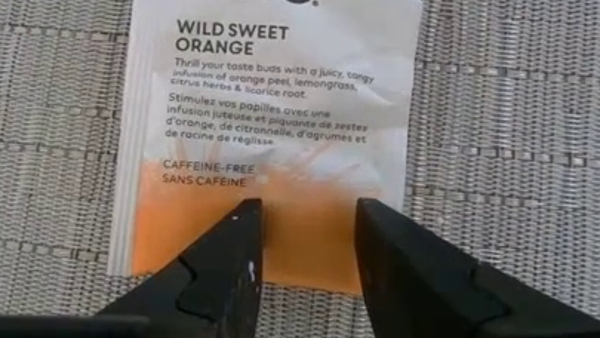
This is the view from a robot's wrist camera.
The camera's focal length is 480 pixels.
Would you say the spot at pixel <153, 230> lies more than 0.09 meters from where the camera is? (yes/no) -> Yes
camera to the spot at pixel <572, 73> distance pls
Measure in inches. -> The spot at pixel <572, 73> sits about 4.8 inches away.
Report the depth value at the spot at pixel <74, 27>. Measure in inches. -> Roughly 4.7 inches from the viewpoint.
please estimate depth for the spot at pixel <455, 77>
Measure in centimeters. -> That's 12.0 centimeters.
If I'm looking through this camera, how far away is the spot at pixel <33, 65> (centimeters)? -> It's about 11.7 centimeters away.
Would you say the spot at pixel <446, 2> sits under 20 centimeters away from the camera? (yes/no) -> Yes
